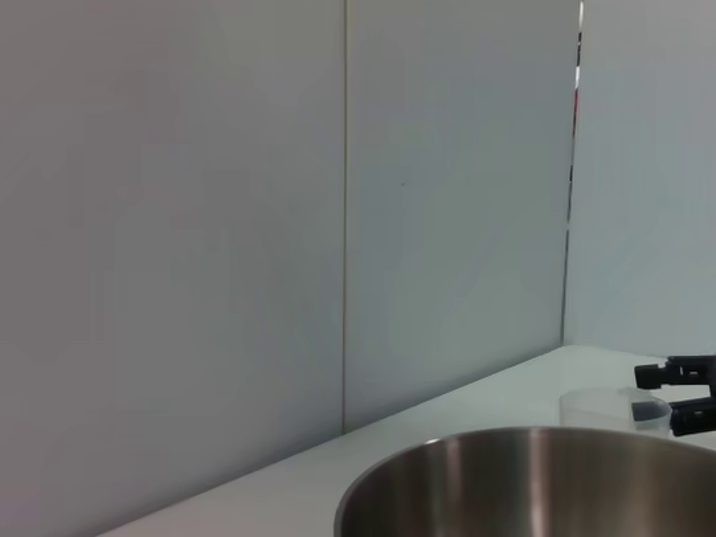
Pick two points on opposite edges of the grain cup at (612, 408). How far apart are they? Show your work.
Actual size ≈ 7.2 cm
Edge pixels: (558, 403), (670, 415)
Size in the image = √((670 - 558)² + (415 - 403)²) = 113 px
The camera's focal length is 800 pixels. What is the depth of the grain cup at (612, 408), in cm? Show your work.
Distance from the camera = focal length · actual size / size in the image = 800 · 7.2 / 113 = 51.0 cm
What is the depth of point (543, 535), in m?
0.44
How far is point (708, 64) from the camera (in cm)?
85.4
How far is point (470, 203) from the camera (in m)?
0.80
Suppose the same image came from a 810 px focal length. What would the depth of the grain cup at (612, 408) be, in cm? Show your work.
Distance from the camera = focal length · actual size / size in the image = 810 · 7.2 / 113 = 51.6 cm
